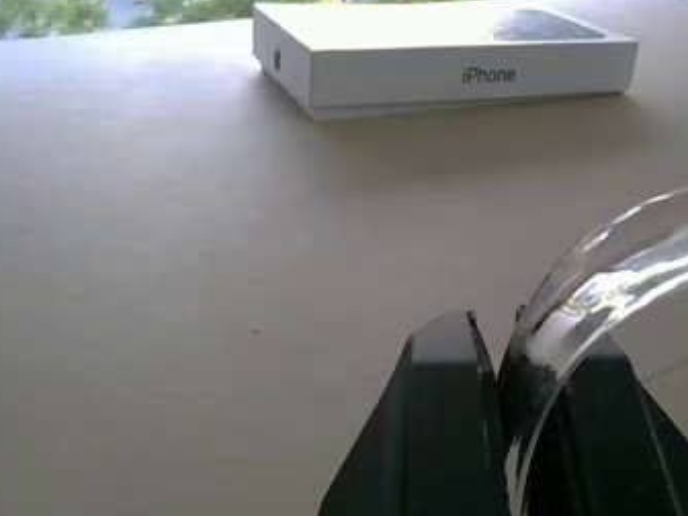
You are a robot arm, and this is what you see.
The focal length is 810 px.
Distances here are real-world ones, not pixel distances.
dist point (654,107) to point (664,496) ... 36 cm
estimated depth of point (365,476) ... 7 cm
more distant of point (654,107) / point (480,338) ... Point (654,107)
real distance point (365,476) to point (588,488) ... 2 cm
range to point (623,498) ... 6 cm
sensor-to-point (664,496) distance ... 6 cm
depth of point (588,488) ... 6 cm
